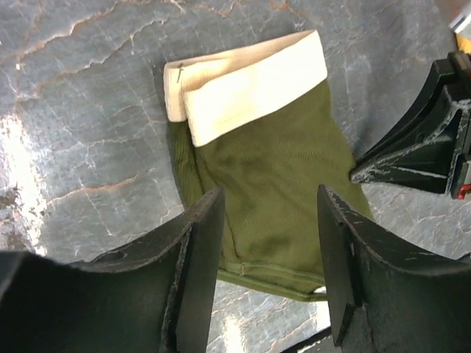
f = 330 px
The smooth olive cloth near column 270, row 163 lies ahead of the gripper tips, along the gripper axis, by 7 cm.
